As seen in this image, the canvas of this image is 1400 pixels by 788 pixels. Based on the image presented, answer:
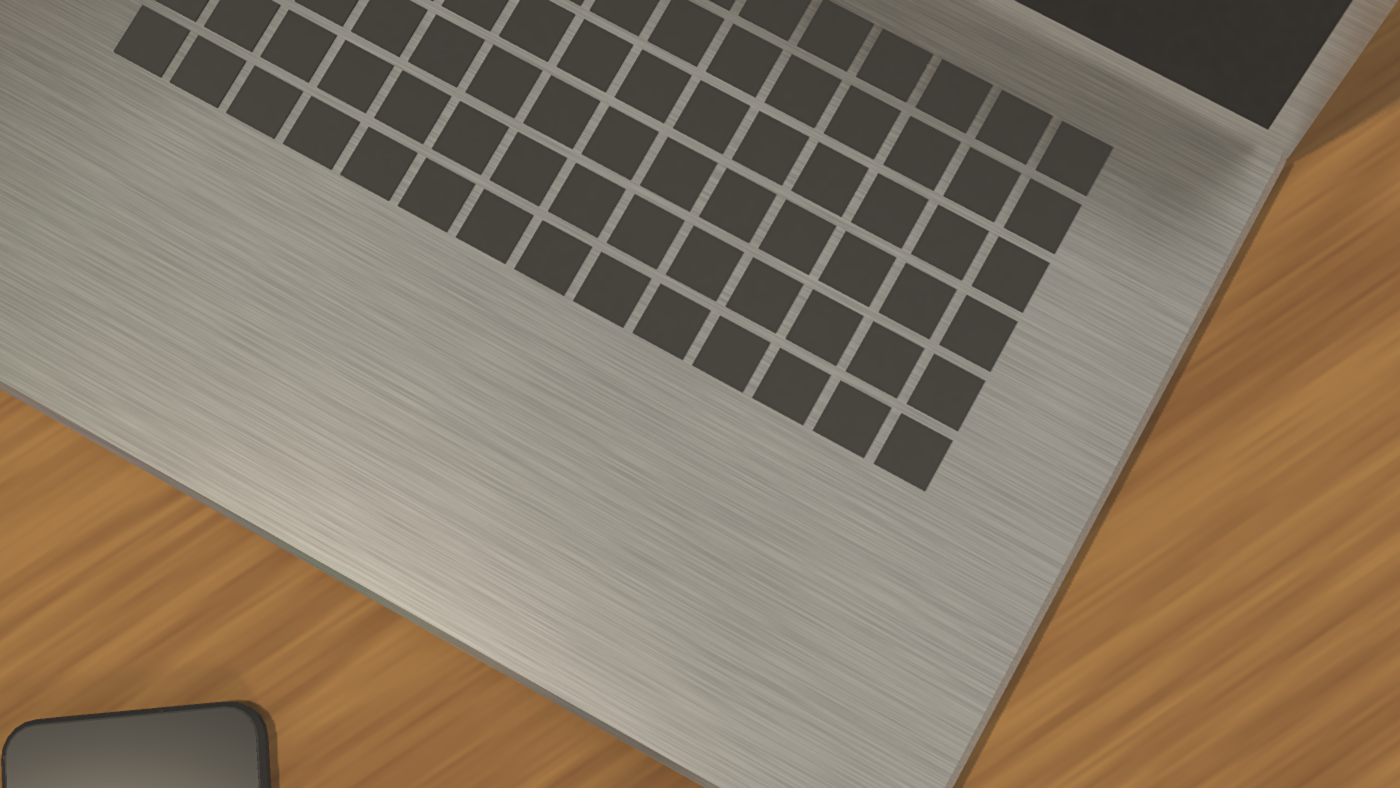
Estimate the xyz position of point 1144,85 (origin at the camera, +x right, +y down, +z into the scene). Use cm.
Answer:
(12.5, -8.7, 65.9)

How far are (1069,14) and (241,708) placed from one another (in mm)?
297

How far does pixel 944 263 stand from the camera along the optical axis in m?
0.651

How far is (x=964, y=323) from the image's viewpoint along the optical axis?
647mm

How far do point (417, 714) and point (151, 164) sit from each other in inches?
6.82

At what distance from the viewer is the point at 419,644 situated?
0.649m

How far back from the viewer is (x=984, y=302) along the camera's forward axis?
64.9 cm

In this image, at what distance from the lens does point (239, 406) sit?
25.65 inches

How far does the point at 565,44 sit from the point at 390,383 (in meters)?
0.109

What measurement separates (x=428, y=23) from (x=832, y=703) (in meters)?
0.224

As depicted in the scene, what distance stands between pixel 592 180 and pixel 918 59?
0.098 m

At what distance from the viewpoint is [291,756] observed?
645mm

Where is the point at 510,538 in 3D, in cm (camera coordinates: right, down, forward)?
(-5.2, 4.0, 64.2)

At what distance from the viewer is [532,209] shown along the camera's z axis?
0.659 m

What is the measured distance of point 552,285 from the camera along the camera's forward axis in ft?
2.144

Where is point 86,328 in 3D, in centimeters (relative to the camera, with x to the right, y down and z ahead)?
(-17.2, -1.8, 65.7)

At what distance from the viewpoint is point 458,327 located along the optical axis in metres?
0.653

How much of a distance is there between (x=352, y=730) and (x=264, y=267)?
13.2 centimetres

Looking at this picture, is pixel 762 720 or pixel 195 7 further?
pixel 195 7
